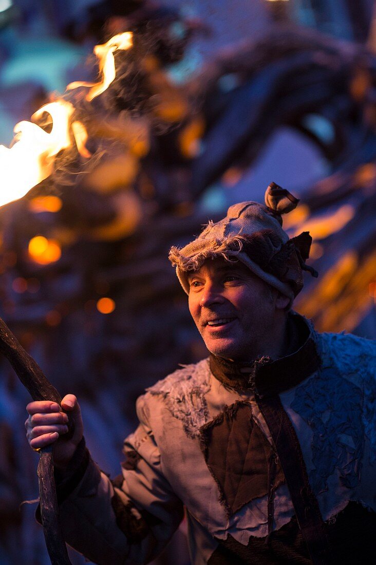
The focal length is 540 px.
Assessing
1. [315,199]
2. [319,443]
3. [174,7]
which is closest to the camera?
[319,443]

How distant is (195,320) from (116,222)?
2.83 m

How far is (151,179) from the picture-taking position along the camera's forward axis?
414 centimetres

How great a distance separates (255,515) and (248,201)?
0.82 meters

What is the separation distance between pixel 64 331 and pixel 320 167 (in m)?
3.78

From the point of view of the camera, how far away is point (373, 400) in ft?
4.61

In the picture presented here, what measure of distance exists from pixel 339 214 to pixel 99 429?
2551mm

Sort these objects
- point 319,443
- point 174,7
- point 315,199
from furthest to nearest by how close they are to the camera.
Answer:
point 315,199 > point 174,7 > point 319,443

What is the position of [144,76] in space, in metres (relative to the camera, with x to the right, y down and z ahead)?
(-0.27, -1.29, 3.37)

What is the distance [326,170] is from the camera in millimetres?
5742

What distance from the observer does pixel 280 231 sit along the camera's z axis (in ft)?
4.78

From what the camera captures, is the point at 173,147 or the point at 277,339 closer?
the point at 277,339

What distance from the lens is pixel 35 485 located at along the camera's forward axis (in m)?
2.90

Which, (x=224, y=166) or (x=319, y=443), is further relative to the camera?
(x=224, y=166)

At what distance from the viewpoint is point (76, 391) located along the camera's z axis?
11.5 feet

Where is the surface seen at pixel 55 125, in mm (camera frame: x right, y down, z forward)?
(-387, -461, 1568)

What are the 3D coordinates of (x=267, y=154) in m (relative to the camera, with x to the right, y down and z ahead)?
(0.88, -1.42, 5.93)

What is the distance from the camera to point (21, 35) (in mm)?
4277

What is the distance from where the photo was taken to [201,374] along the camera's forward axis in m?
1.55

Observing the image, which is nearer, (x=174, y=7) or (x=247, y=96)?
(x=174, y=7)

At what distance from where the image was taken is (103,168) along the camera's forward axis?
405 centimetres

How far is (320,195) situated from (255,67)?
3.95 feet

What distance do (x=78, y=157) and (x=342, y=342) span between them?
1.36 m
